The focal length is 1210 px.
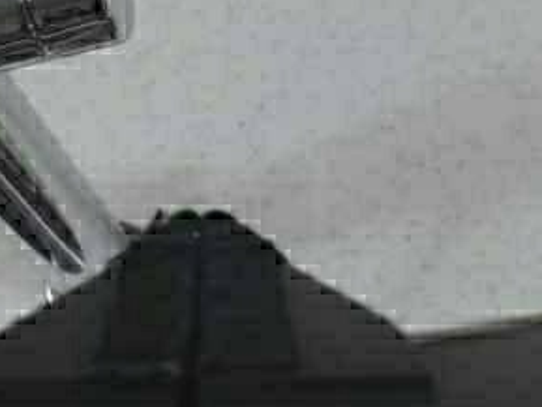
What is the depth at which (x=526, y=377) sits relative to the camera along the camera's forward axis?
514mm

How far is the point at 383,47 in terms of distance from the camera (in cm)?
56.1

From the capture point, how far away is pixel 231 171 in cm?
54.7

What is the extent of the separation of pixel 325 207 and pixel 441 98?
0.073m

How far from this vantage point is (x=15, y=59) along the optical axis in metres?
0.377

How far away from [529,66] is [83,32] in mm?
238

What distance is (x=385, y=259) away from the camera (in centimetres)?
50.4

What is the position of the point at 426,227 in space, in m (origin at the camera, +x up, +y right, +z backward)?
(-0.010, 0.065, -0.507)

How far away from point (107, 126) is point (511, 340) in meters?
0.219

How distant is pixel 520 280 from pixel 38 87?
265 mm

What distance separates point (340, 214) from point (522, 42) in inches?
4.58

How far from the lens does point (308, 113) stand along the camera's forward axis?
553 millimetres

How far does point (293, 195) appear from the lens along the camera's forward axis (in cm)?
53.2

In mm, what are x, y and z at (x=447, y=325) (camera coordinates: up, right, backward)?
(-49, 70, -482)

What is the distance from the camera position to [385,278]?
499 mm

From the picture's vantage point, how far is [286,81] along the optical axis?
566 mm

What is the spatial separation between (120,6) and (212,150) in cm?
18.4

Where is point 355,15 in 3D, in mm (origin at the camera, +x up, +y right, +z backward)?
(90, 40, -575)
